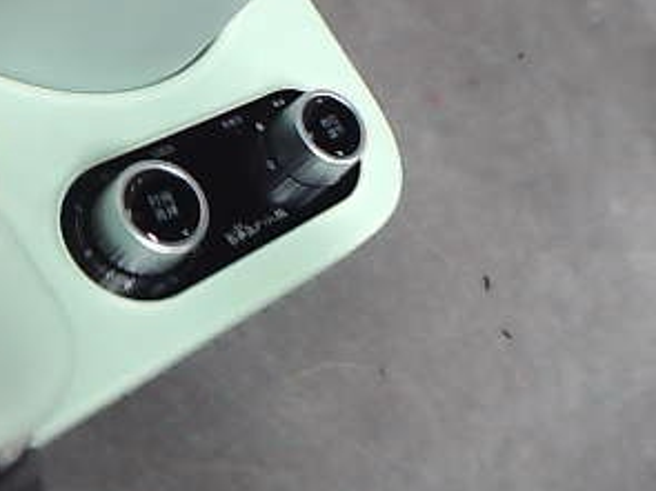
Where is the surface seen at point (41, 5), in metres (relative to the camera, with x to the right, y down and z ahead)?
(-0.085, -0.071, 0.305)

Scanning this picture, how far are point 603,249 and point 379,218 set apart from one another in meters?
0.21

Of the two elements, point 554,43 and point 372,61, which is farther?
point 554,43

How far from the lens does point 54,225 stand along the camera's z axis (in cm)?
32.8

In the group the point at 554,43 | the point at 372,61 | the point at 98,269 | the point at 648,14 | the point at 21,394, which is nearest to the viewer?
the point at 21,394

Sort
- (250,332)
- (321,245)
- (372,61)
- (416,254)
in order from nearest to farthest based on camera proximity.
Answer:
(321,245), (250,332), (416,254), (372,61)

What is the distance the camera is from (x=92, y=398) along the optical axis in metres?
0.31

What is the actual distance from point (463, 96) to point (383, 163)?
0.495 ft

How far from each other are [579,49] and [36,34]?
1.331 ft

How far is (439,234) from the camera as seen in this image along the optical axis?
0.50 metres

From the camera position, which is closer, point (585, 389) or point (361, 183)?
point (361, 183)

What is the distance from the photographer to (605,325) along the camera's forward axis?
54.3 centimetres

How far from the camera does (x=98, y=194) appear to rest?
33.5cm

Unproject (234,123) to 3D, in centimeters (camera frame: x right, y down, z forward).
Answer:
(-3.5, -4.6, 38.0)

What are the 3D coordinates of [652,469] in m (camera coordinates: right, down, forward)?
(0.168, 0.117, 0.518)

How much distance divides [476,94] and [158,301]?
0.926ft

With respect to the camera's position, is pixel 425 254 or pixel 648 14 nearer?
pixel 425 254

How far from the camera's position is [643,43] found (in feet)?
2.22

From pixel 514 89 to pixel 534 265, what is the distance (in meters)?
0.11

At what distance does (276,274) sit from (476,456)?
15.2 cm

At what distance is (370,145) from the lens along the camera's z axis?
0.42m

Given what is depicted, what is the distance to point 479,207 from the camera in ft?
1.72

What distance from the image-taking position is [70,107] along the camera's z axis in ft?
1.14
